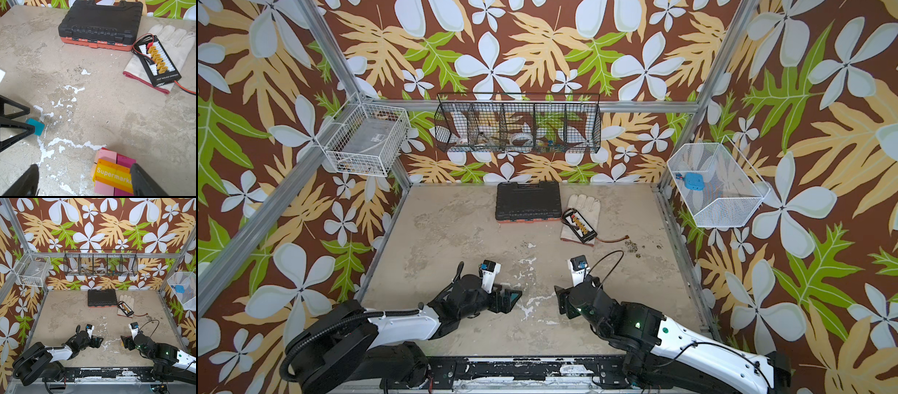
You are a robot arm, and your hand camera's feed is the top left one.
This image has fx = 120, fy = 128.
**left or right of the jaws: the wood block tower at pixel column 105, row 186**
Right

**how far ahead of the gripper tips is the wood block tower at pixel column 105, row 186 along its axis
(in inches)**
1.8 in

